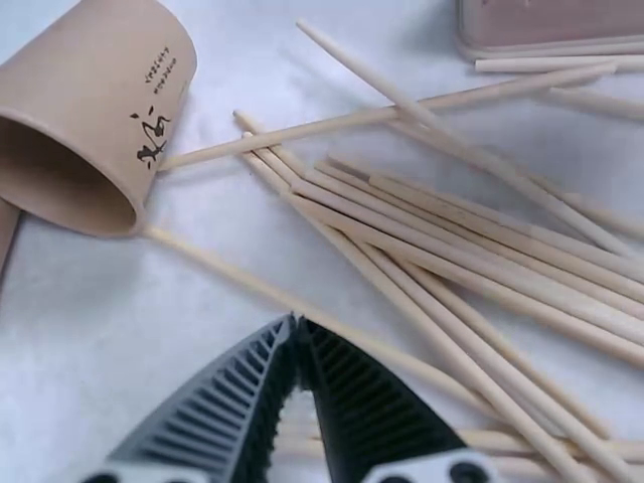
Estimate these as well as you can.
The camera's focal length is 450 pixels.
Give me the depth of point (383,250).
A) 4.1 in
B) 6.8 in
B) 6.8 in

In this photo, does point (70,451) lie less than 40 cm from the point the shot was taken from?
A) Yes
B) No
A) Yes

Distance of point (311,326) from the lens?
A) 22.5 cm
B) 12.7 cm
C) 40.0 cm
B) 12.7 cm

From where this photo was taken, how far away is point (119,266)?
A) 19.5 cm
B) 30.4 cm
A) 19.5 cm

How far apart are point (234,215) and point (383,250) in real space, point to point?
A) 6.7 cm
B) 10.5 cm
A) 6.7 cm

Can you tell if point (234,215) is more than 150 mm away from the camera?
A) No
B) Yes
B) Yes

